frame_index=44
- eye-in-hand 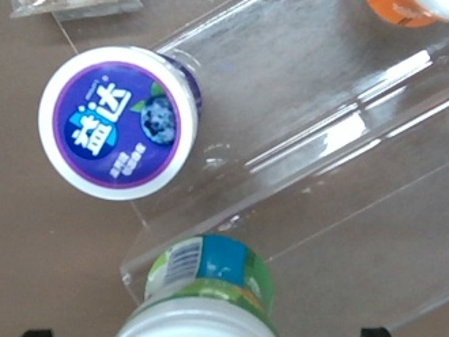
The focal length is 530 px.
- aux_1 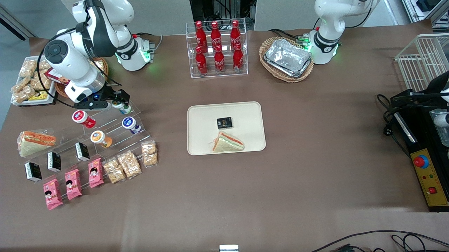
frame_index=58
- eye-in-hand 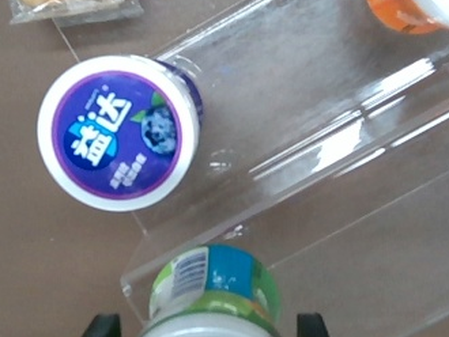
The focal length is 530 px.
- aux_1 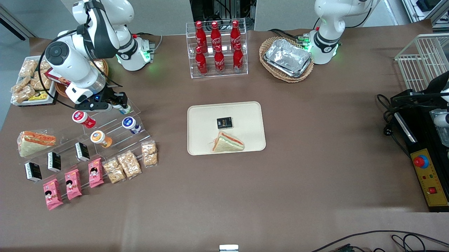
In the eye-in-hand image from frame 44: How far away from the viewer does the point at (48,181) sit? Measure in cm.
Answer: 37
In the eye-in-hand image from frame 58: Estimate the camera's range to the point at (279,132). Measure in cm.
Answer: 35
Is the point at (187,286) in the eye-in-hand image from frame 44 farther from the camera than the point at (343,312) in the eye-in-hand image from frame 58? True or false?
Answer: False
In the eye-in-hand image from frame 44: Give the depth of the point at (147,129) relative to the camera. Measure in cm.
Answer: 19
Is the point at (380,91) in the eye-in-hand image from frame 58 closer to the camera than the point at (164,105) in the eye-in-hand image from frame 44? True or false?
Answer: False
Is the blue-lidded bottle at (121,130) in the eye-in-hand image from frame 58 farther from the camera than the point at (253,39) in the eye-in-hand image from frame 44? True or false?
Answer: False
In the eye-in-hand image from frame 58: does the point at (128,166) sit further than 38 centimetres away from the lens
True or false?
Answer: False
